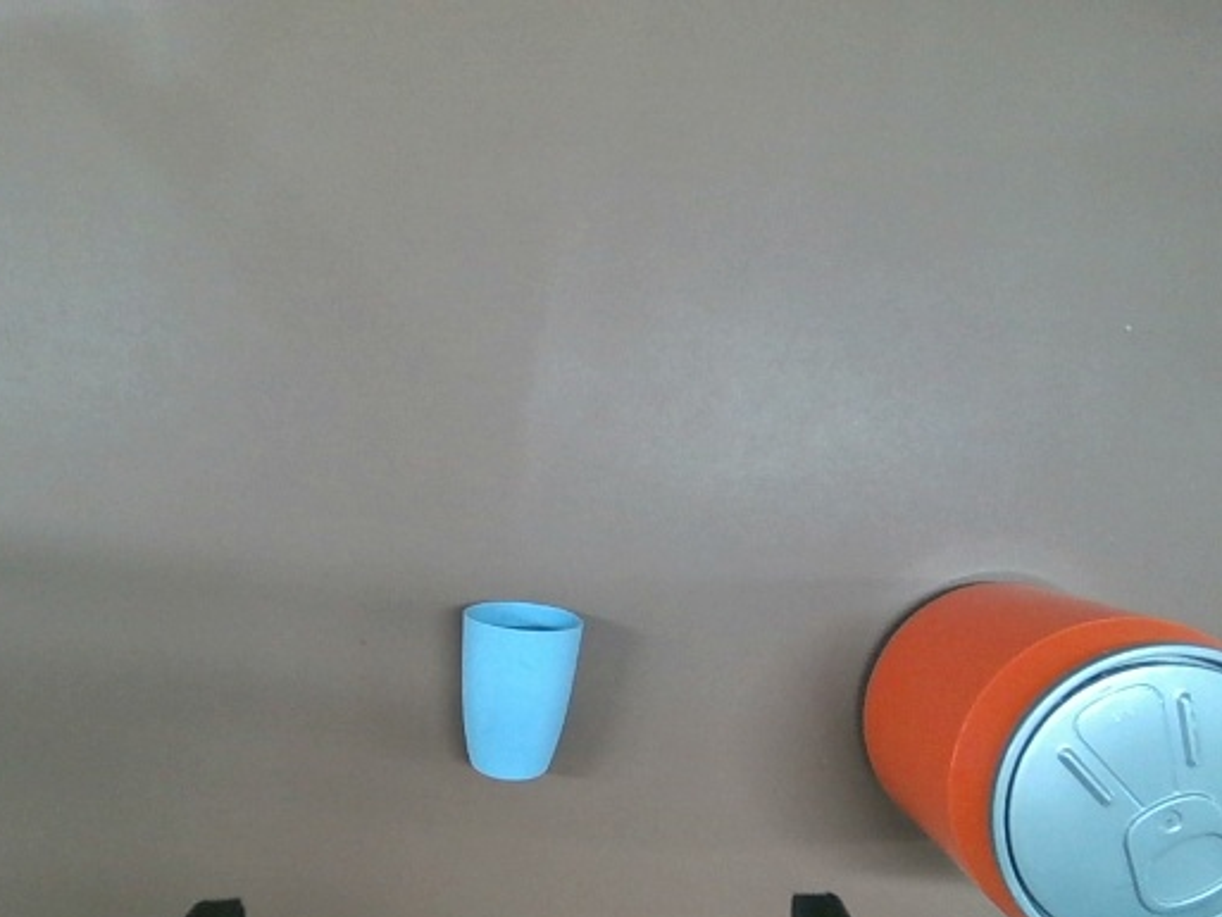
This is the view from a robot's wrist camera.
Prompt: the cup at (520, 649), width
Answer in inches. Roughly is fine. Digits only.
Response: 3

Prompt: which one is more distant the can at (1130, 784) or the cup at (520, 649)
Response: cup

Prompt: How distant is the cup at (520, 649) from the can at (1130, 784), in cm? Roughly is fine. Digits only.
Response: 34

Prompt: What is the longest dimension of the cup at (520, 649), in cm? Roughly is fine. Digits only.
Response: 12

